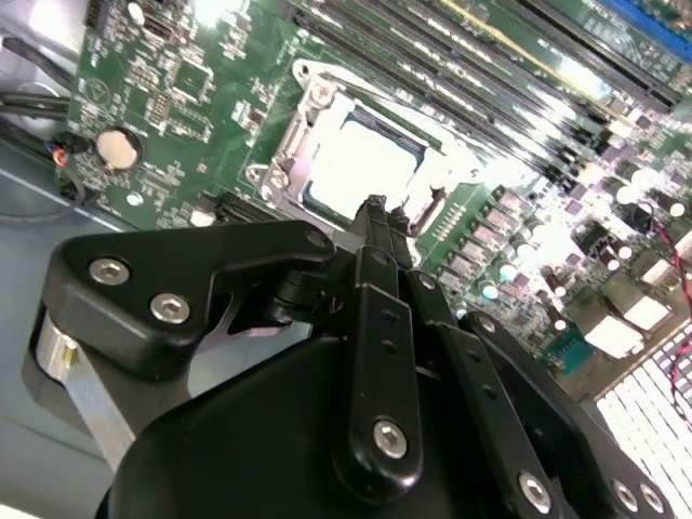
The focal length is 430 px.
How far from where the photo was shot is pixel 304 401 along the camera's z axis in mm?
70

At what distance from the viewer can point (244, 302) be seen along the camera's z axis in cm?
10.8

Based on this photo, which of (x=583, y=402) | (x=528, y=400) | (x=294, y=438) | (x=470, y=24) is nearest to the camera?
(x=294, y=438)

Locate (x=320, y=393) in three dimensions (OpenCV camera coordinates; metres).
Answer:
(-0.004, 0.023, 0.073)

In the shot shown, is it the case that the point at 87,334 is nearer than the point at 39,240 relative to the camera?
Yes

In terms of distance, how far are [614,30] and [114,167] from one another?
0.24m

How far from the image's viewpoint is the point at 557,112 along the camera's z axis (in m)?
0.19

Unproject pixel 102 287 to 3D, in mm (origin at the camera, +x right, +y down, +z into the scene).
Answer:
(-38, 5, 68)

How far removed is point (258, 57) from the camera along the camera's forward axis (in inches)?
7.64

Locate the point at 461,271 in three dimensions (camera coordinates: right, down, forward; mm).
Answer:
(62, 8, 228)

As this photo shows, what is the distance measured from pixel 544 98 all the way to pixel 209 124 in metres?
0.16

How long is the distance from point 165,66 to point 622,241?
0.24 meters

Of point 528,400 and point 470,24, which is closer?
point 528,400

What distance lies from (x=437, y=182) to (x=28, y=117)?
0.22 meters

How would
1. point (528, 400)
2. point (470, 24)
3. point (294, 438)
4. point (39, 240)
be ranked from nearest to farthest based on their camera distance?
1. point (294, 438)
2. point (528, 400)
3. point (470, 24)
4. point (39, 240)

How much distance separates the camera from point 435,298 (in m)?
0.12

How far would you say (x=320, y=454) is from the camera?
6.3 centimetres

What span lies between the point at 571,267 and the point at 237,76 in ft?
0.64

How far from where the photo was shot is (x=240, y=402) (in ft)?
0.21

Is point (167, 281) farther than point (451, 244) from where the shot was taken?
No

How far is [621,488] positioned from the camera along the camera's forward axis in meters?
0.08

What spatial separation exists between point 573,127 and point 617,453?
5.99 inches

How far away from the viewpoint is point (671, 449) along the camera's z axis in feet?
0.59
